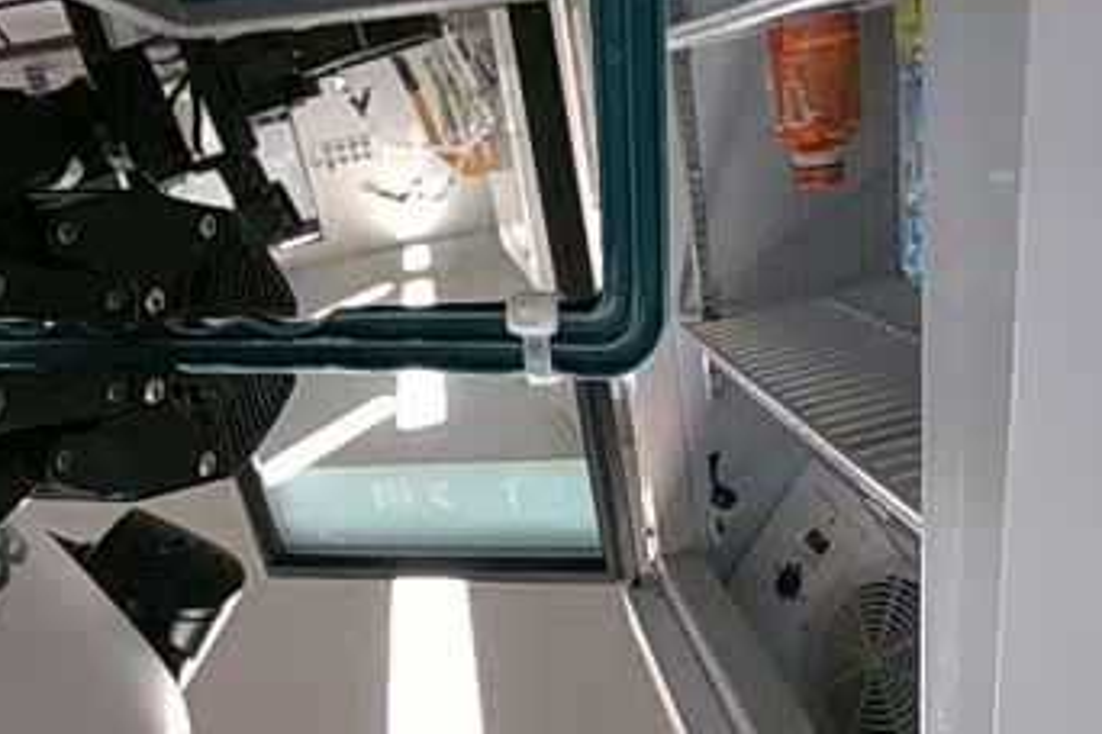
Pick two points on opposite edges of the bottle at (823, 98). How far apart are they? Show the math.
Actual span: about 6.2 cm
Edges: (771, 98), (858, 98)
Span in the image = 858 - 771 = 87 px
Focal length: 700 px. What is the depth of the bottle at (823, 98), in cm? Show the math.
Depth = focal length * actual span / span in the image = 700 * 6.2 / 87 = 49.9 cm
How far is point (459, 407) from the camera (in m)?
0.878
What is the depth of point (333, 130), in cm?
81.6
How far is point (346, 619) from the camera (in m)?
1.921
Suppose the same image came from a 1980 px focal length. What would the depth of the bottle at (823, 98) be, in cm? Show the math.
Depth = focal length * actual span / span in the image = 1980 * 6.2 / 87 = 141.1 cm
